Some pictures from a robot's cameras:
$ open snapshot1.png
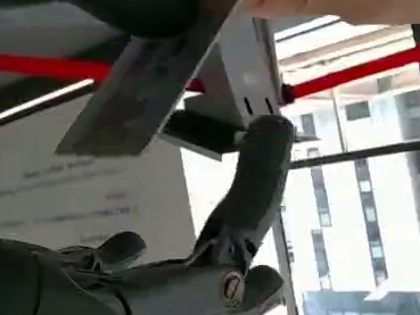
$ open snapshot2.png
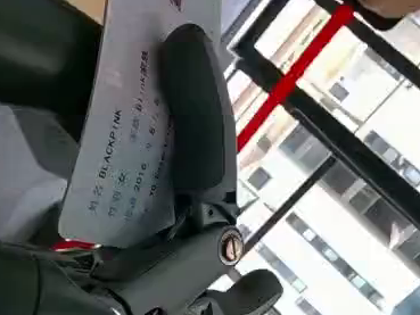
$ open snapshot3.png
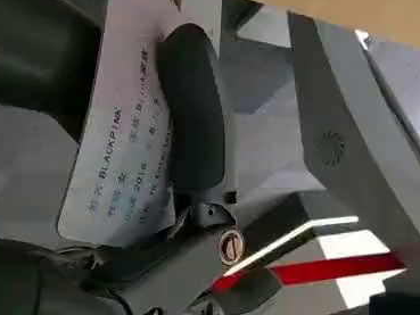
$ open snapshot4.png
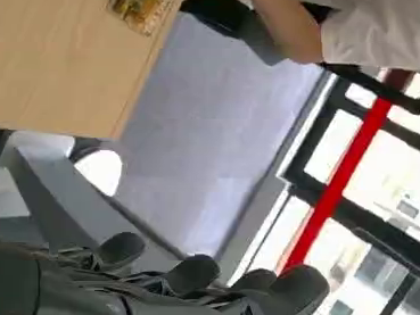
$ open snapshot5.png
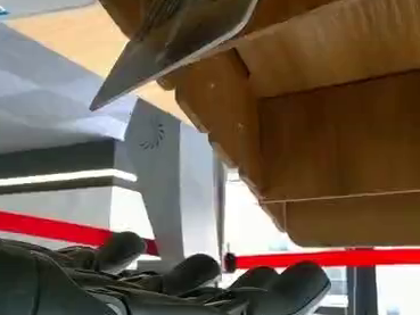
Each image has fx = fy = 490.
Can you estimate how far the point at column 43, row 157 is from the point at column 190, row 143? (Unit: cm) approximately 236 cm
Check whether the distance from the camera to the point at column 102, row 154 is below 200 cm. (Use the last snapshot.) no
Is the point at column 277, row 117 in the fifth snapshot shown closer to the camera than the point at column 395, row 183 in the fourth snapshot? yes
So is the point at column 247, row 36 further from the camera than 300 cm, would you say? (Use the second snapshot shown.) yes
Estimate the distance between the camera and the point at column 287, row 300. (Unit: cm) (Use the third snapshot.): approximately 328 cm
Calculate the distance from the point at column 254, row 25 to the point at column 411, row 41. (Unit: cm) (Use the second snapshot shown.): approximately 109 cm
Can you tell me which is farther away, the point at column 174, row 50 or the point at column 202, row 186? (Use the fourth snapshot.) the point at column 202, row 186
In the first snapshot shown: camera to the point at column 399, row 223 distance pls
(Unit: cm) approximately 364 cm
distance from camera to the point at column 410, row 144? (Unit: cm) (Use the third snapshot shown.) approximately 149 cm
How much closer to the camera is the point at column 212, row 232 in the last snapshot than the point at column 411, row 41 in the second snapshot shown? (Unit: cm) 175 cm
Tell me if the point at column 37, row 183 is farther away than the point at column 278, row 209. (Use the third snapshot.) no
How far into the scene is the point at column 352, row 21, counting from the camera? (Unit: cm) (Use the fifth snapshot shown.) approximately 19 cm
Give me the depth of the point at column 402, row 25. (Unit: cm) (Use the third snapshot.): approximately 42 cm
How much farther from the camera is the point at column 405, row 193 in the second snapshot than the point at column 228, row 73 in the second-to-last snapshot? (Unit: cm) 92 cm
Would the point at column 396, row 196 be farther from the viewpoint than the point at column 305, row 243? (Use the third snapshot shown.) no
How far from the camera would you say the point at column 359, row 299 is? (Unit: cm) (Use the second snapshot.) approximately 389 cm
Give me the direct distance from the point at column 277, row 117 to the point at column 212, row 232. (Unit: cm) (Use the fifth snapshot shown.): approximately 131 cm
